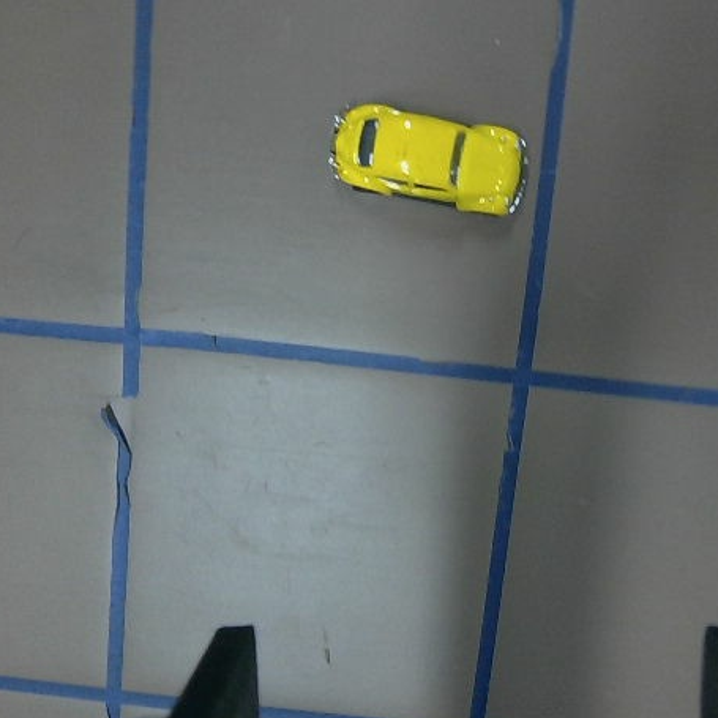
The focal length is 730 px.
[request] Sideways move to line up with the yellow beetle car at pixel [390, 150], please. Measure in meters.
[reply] 0.027 m to the left or so.
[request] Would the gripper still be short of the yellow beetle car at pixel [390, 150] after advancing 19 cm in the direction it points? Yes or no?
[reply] yes
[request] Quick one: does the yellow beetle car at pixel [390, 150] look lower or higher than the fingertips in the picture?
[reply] In the picture, the yellow beetle car at pixel [390, 150] appears higher than the fingertips.
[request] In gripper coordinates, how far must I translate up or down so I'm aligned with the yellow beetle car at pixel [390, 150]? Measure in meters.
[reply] The gripper should go 0.157 m up.
